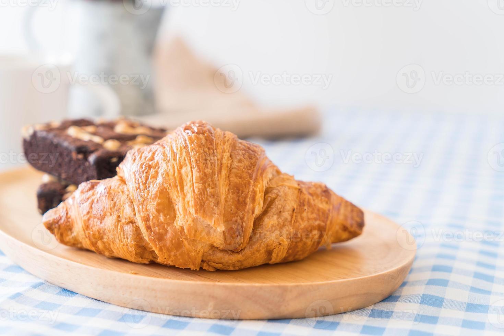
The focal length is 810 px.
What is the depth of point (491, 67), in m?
0.934
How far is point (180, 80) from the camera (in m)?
0.747
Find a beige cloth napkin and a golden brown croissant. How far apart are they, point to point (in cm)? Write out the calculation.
Beige cloth napkin: pixel (216, 105), depth ~ 71.1 cm
Golden brown croissant: pixel (202, 207), depth ~ 35.7 cm
Difference across the image ~ 7.3 cm
Depth difference = 71.1 - 35.7 = 35.4 cm
Distance = sqrt(difference across the image**2 + depth difference**2) = sqrt(7.3**2 + 35.4**2) = 36.1 cm
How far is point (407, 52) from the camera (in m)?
0.963
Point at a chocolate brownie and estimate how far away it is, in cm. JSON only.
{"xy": [84, 147], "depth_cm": 42.3}
